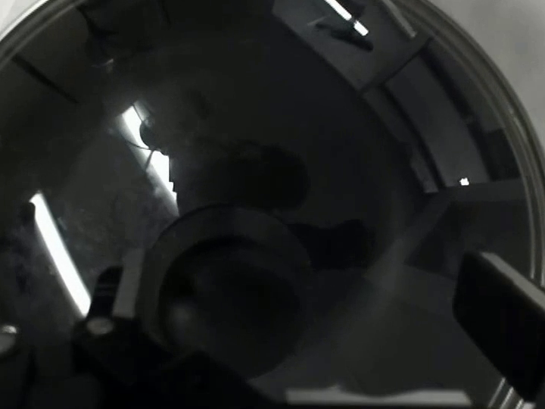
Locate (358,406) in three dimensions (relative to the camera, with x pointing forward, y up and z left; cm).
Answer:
(10.0, -3.5, -1.5)

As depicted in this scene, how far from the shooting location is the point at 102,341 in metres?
0.106

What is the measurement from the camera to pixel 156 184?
0.309 metres

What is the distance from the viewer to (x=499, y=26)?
0.332m

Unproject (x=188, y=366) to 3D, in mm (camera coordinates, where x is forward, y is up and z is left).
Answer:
(95, -28, 14)

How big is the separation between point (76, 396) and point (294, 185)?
0.739 feet

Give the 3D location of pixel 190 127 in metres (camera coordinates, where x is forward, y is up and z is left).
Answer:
(0.307, 0.043, 0.046)

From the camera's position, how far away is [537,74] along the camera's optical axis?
33.8cm

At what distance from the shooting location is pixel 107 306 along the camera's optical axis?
124 millimetres

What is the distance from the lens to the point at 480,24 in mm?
330

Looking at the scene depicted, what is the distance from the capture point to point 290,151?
1.035 feet

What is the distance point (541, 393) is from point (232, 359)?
0.095m

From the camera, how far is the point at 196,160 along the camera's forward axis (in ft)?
1.019

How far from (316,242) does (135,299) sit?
8.12 inches

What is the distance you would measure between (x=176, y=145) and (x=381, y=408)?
23.1 centimetres

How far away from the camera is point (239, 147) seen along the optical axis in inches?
12.29
